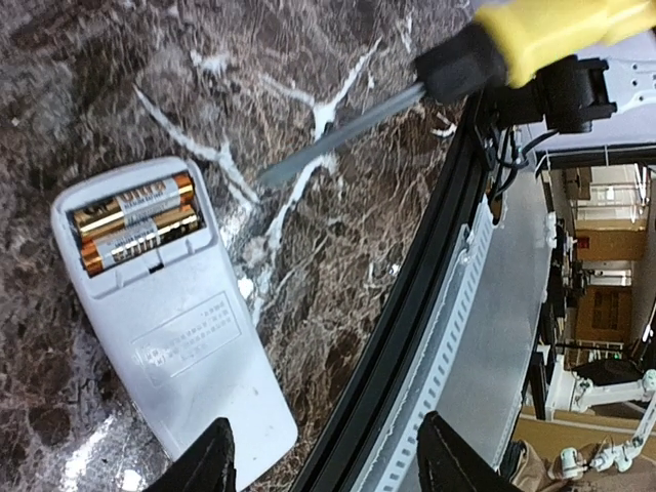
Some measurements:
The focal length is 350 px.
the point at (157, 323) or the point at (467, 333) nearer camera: The point at (157, 323)
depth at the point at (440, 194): 275 millimetres
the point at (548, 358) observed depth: 653 millimetres
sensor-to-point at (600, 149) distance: 503 millimetres
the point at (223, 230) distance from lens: 139 millimetres
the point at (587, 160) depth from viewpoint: 530 millimetres
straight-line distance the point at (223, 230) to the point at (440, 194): 197 millimetres
